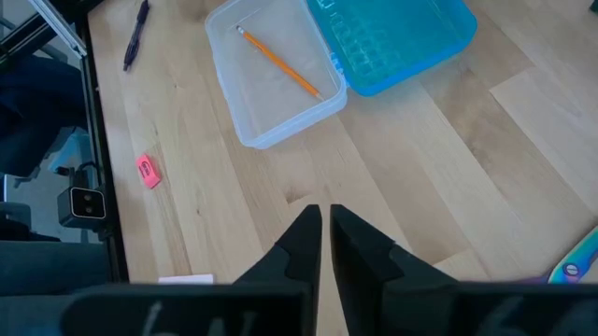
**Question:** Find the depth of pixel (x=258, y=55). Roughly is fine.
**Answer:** 408 millimeters.

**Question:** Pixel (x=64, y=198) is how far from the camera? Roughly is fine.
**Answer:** 383 millimeters.

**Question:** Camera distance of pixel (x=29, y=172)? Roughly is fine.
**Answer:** 1186 millimeters.

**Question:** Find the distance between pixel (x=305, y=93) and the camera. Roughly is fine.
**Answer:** 365 millimeters.

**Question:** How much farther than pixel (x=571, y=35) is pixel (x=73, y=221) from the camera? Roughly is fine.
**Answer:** 91 millimeters.

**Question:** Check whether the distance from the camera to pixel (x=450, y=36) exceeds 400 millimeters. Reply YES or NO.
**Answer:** NO.

